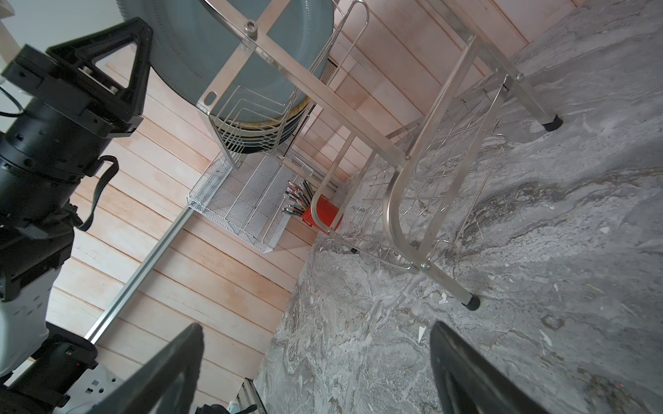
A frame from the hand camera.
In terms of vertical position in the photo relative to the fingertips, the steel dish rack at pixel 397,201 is further up.
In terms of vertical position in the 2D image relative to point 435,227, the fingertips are further down.
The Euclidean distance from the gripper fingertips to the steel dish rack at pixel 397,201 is 0.166 meters.
